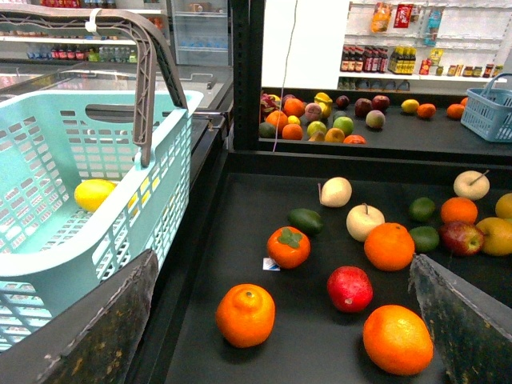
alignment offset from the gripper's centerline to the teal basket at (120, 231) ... 12.4 cm left / 9.3 cm down.
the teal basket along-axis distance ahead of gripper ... 14.2 cm.
